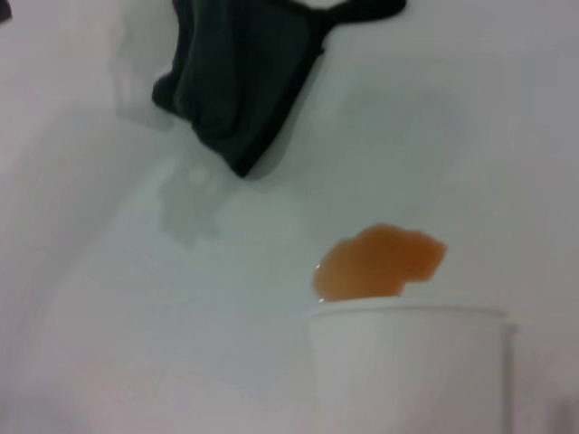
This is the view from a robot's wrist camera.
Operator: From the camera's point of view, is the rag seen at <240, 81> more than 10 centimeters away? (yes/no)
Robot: yes
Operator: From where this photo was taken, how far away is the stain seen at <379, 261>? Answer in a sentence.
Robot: The camera is separated from the stain seen at <379, 261> by 25.1 centimeters.
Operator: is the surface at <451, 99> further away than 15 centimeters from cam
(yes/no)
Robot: yes
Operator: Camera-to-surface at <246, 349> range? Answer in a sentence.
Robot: The surface at <246, 349> appears at a camera distance of 25.0 centimeters.
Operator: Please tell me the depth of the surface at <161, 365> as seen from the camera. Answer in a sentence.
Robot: Relative to the camera, the surface at <161, 365> sits at a depth of 25.5 centimeters.
